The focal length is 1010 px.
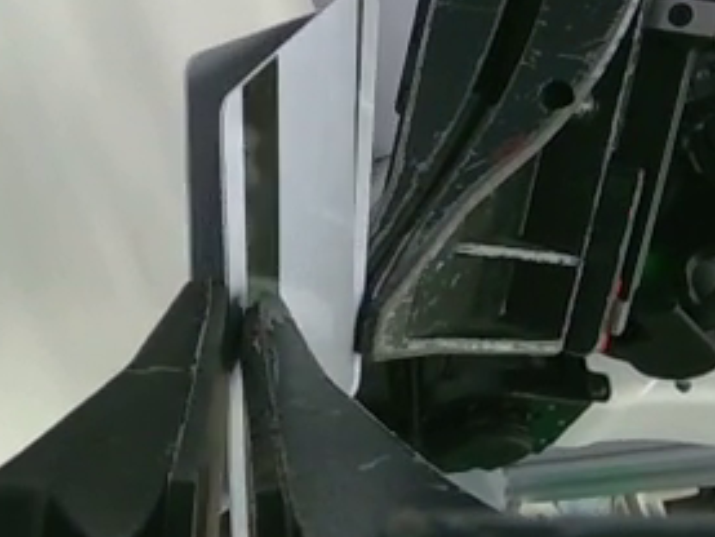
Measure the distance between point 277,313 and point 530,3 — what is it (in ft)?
0.517

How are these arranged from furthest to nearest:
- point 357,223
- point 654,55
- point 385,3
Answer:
1. point 385,3
2. point 654,55
3. point 357,223

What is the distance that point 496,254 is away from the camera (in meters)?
0.246

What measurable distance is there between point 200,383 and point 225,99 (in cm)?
4.5

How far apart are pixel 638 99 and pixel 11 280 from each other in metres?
0.225

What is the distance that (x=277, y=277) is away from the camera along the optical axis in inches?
6.19

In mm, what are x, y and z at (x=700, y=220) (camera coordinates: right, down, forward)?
(115, -17, 360)

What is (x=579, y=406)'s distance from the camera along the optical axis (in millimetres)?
462

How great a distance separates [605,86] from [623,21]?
0.054 feet

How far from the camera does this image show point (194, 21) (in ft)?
1.756

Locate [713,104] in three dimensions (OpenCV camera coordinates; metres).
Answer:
(0.108, -0.051, 0.322)

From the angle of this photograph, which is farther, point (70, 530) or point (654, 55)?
point (654, 55)

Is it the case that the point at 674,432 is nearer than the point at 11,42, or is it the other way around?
the point at 11,42

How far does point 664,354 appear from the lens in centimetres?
38.8

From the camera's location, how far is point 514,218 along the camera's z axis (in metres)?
0.258

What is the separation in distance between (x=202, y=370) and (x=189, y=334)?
1.2cm

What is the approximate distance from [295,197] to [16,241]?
0.240 m

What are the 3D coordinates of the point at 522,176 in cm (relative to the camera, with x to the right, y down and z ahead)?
(4.0, -2.3, 25.5)

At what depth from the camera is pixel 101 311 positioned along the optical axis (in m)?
0.410

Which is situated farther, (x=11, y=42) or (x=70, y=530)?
(x=11, y=42)

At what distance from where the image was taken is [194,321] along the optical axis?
0.416 feet

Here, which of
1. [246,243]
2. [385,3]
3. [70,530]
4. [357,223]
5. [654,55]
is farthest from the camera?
[385,3]

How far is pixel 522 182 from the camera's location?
0.842 ft
